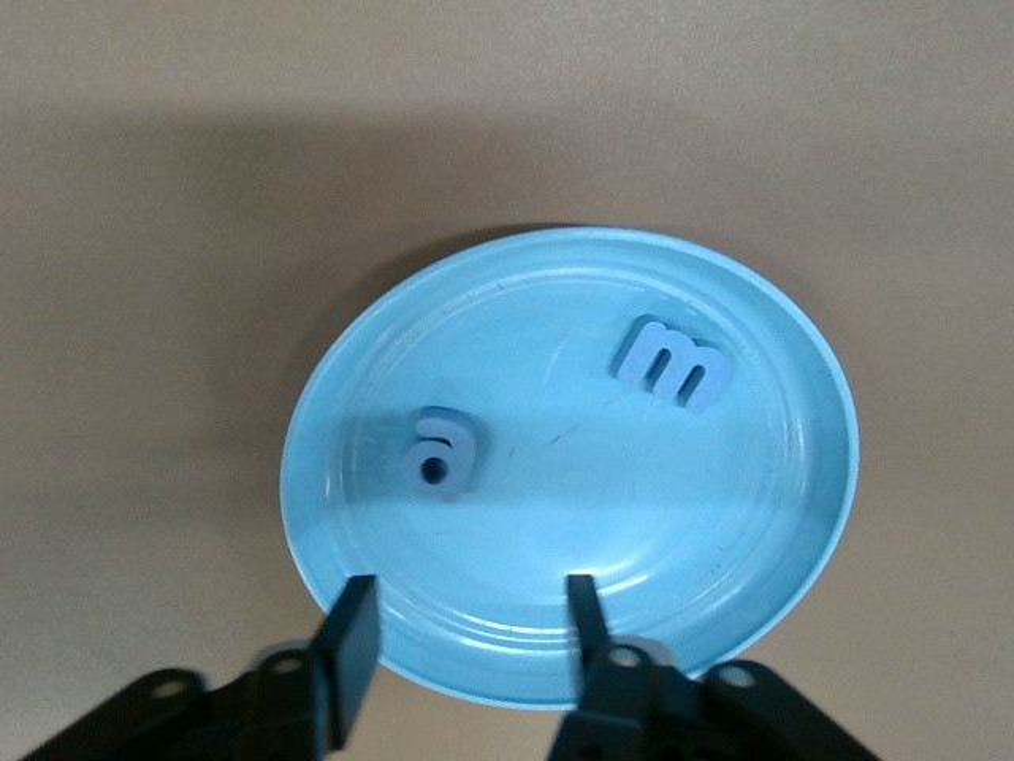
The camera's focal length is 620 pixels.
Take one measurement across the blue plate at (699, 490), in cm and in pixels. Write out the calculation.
Real span ≈ 19.1 cm
Opposite edges: (287, 535), (849, 391)
Apparent span = √((849 - 287)² + (535 - 391)²) = 580 px
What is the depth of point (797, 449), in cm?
22.0
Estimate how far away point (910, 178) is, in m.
0.193
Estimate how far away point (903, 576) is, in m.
0.262
